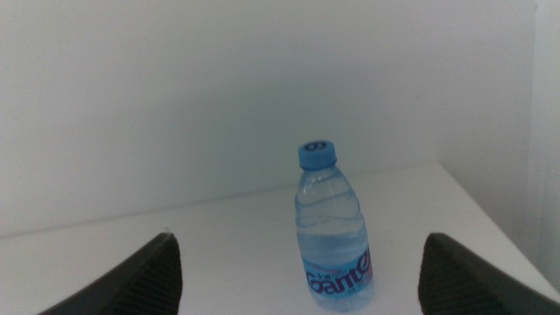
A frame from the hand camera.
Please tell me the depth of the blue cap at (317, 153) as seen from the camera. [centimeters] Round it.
32
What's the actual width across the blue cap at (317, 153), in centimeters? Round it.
3
